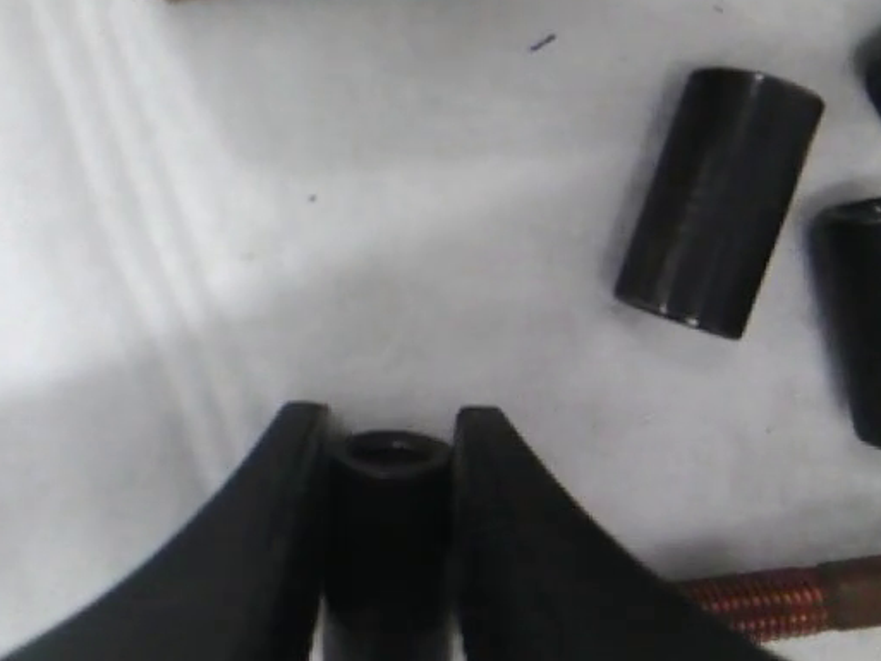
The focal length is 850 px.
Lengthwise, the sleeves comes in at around 34 millimeters.
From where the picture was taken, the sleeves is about 110 millimeters away.
